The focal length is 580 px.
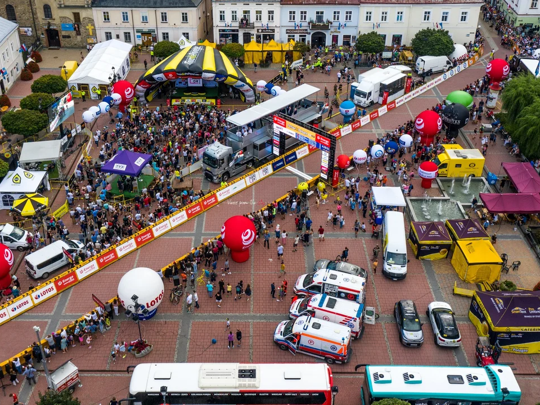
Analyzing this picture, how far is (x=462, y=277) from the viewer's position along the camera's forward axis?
36.2 m

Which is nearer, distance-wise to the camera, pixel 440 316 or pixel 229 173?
pixel 440 316

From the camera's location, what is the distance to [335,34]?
70.6 meters

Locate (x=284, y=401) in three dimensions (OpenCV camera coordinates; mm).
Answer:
(633, 8827, 25872)

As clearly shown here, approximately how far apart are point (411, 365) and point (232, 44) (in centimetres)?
4734

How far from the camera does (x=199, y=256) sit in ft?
123

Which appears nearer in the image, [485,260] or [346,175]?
[485,260]

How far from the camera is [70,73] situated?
63.5m

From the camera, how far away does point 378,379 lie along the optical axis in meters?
26.7

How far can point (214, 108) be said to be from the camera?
56.7 meters

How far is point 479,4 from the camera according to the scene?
69.5 metres

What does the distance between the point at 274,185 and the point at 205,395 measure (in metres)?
22.3

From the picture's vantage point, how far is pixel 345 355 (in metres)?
30.2

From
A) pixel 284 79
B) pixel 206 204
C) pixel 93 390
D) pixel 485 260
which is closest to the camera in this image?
pixel 93 390

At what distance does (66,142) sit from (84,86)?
1089 centimetres

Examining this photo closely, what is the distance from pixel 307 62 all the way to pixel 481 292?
42075mm

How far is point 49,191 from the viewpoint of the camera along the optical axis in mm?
45465

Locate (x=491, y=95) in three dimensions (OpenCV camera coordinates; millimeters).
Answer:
(21638, -10479, 57456)

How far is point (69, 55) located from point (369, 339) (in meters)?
54.7

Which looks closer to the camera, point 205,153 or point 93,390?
point 93,390

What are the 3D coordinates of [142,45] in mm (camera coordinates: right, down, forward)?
(-15611, -19176, 71024)

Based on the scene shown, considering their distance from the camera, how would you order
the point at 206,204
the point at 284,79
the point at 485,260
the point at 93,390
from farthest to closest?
the point at 284,79 > the point at 206,204 > the point at 485,260 > the point at 93,390

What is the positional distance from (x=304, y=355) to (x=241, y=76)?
32899 millimetres
